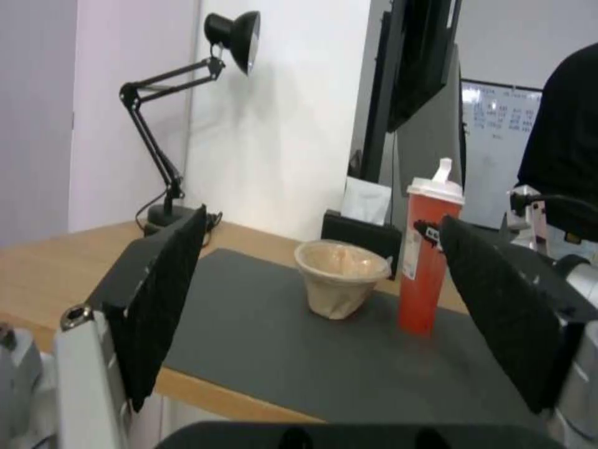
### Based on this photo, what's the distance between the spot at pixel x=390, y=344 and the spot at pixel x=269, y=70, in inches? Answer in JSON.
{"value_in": 28.9}

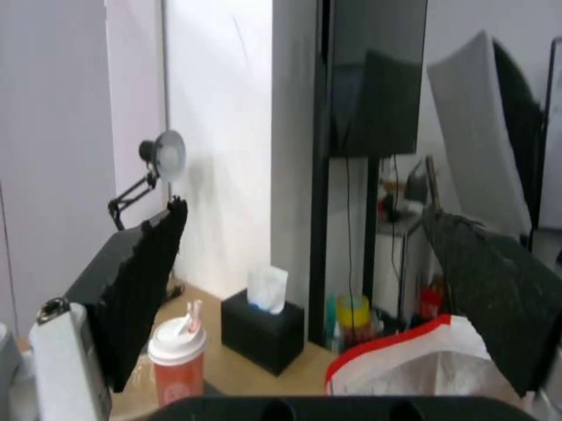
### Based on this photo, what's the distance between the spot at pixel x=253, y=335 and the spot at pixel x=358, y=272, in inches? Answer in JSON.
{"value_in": 30.8}

